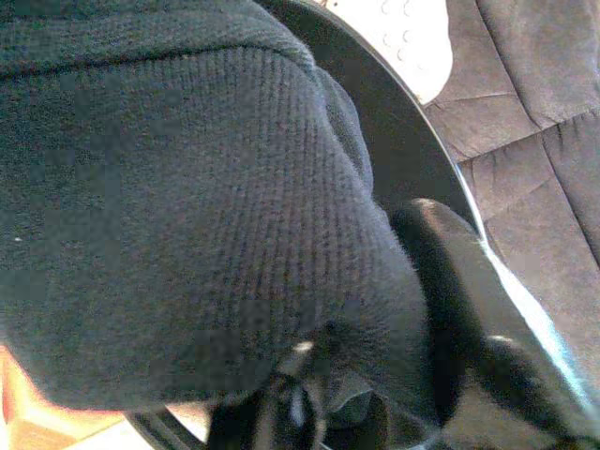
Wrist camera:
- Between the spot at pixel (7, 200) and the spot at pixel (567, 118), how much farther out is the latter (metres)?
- 0.767 metres.
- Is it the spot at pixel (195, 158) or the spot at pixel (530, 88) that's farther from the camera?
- The spot at pixel (530, 88).
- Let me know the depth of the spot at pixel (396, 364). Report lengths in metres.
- 0.059 metres.
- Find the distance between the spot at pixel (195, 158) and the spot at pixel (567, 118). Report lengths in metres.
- 0.994 metres.
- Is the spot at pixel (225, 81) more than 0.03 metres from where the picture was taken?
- Yes.
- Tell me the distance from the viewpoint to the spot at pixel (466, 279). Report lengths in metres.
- 0.056 metres.
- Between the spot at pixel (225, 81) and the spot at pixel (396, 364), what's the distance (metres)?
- 0.052 metres.
